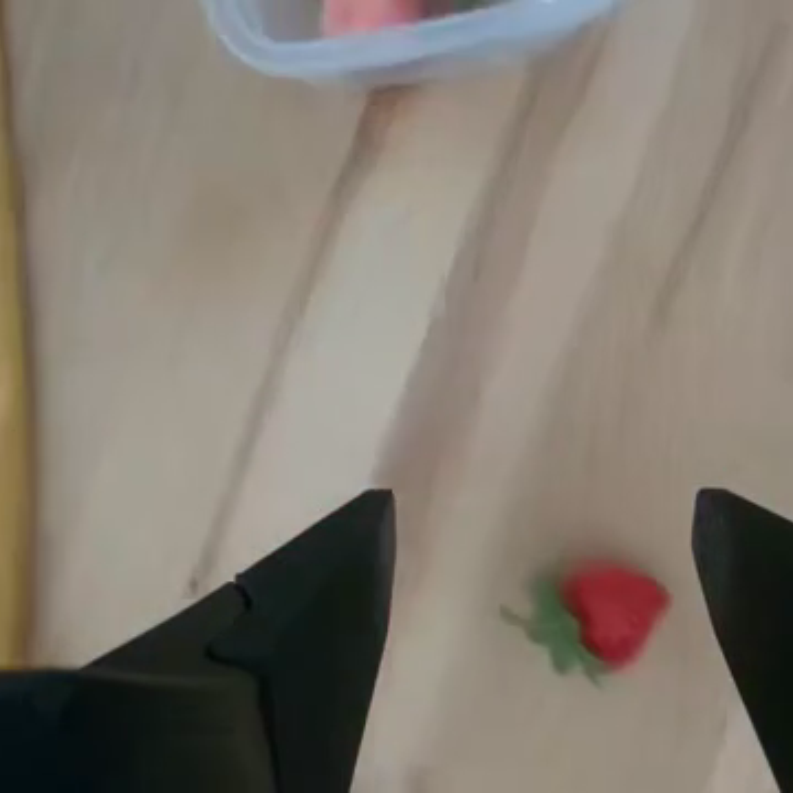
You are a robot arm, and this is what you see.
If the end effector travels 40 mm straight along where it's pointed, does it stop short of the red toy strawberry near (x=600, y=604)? yes
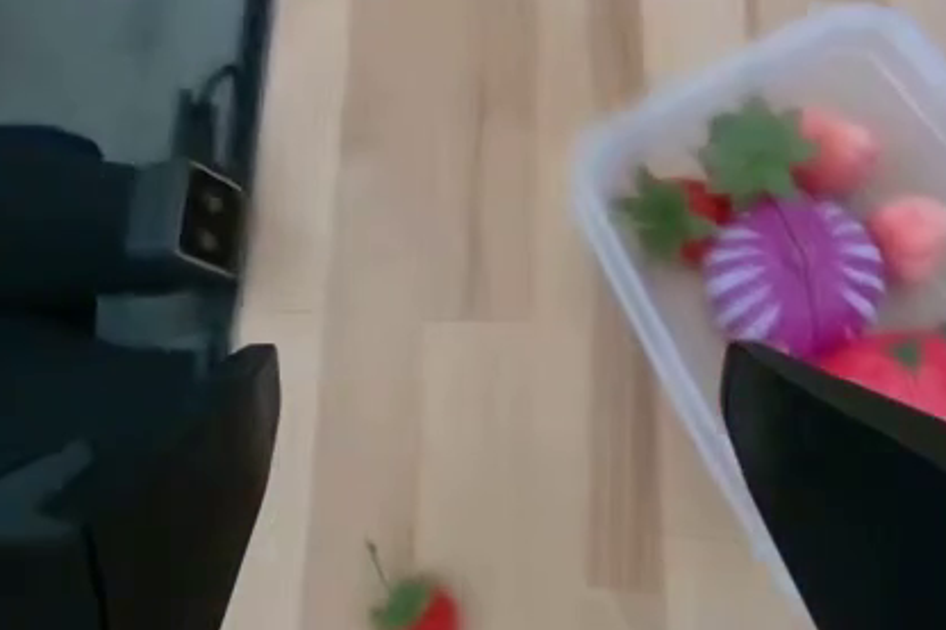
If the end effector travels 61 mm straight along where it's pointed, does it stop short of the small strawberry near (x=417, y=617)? yes
